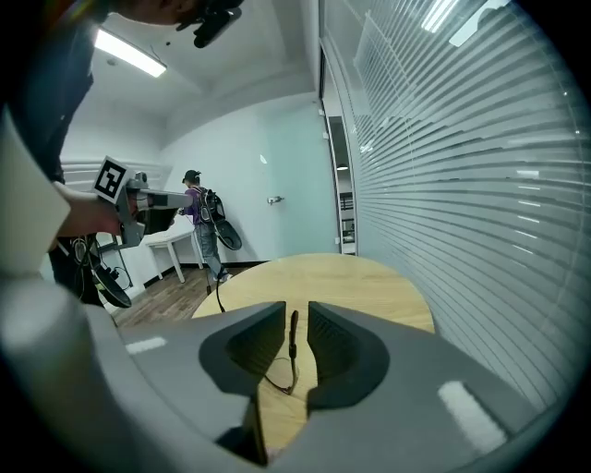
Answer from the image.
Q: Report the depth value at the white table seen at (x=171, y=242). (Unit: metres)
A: About 1.70 m from the camera.
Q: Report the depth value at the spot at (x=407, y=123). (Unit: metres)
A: About 0.28 m from the camera.
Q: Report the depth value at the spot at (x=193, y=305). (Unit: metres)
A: About 1.29 m from the camera.
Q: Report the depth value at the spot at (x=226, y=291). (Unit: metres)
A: About 0.40 m from the camera.
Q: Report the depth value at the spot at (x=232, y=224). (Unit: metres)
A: About 2.02 m from the camera.
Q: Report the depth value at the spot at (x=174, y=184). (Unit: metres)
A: About 2.00 m from the camera.
